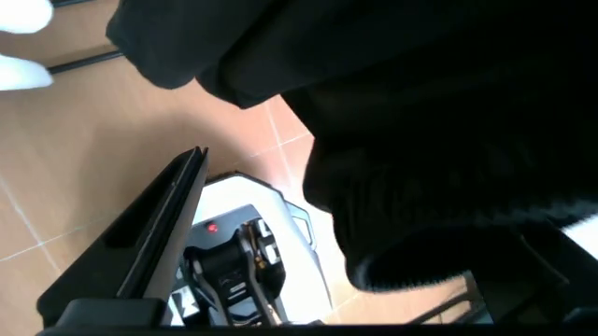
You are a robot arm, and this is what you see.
Estimate depth: the spot at <159, 148>. Give it in millimeters. Use a full sentence.

The picture puts the spot at <159, 148> at a depth of 1011 mm.

Quick one: depth of the spot at <247, 147>? Give it in millimeters. Use a full sentence.

The picture puts the spot at <247, 147> at a depth of 1125 mm.

Report the depth value at the spot at <192, 139>. Give it in millimeters. Use a full sentence.

The spot at <192, 139> is at a depth of 1047 mm.

What's the depth of the spot at <161, 131> in this frame? Give it in millimeters. Use a full sentence.

In this image, the depth of the spot at <161, 131> is roughly 1007 mm.

How far is the spot at <338, 281> from where the picture was taken? Give it in millimeters. Use a full sentence.

As far as I can tell, the spot at <338, 281> is 1420 mm from the camera.

What's the camera depth reading for the spot at <208, 252>? Give it in millimeters. Use a full sentence.

The spot at <208, 252> appears at a camera distance of 908 mm.

